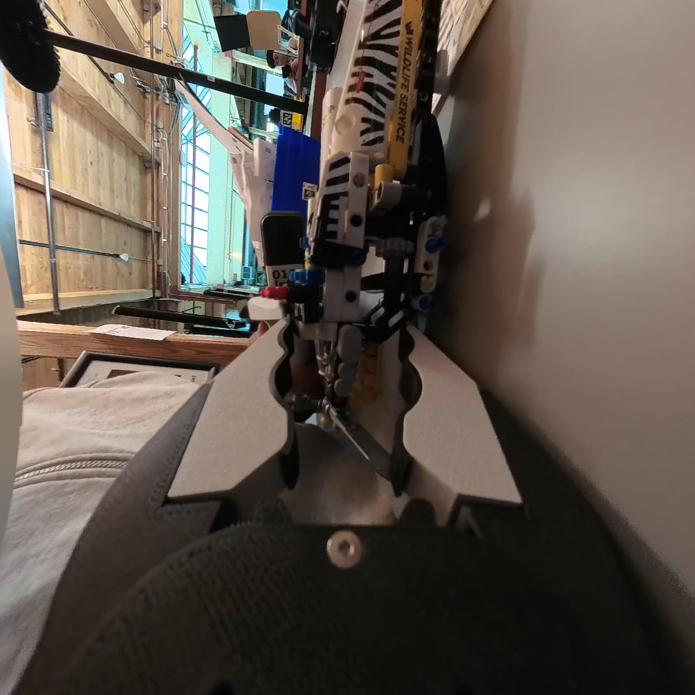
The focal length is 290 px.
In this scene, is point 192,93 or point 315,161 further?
point 192,93

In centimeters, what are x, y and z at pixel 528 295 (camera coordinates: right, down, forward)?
(5.5, -1.6, 8.9)

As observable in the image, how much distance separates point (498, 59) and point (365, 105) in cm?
5.2

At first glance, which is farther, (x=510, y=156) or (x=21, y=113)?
(x=21, y=113)

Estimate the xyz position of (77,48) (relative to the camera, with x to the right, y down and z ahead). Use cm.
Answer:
(-116.7, -129.2, 125.9)

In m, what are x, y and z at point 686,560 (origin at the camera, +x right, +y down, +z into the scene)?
(0.060, 0.038, 0.052)

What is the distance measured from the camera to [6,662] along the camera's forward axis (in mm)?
144

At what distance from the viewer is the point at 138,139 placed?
14.885ft

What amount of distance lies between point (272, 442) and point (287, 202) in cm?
61.0

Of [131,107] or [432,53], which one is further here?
[131,107]

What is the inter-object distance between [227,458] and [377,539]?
0.039 metres

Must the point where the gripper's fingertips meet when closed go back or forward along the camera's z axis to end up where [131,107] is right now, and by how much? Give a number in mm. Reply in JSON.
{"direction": "forward", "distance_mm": 4601}

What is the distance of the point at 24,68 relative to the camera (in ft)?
4.015

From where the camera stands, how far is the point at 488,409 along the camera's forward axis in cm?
8.3

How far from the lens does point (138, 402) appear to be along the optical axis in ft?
0.992

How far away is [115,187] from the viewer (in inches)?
179.15

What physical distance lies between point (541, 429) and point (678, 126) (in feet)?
0.234

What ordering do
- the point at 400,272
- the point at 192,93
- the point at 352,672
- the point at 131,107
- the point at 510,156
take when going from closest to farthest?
1. the point at 352,672
2. the point at 510,156
3. the point at 400,272
4. the point at 192,93
5. the point at 131,107

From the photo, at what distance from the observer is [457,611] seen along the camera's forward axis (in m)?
0.043

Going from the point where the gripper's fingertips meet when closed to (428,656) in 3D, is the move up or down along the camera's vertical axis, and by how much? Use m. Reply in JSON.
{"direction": "down", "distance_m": 0.056}

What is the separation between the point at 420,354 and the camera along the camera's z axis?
0.107 metres

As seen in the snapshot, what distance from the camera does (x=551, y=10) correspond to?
0.289 feet

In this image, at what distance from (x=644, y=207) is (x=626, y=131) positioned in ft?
0.064

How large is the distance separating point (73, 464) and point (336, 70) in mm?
741

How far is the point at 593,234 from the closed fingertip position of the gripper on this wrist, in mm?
102

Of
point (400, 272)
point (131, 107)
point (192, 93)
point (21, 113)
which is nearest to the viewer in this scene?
point (400, 272)

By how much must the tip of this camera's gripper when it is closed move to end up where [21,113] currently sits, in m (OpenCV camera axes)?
(-3.132, -2.232, 2.646)
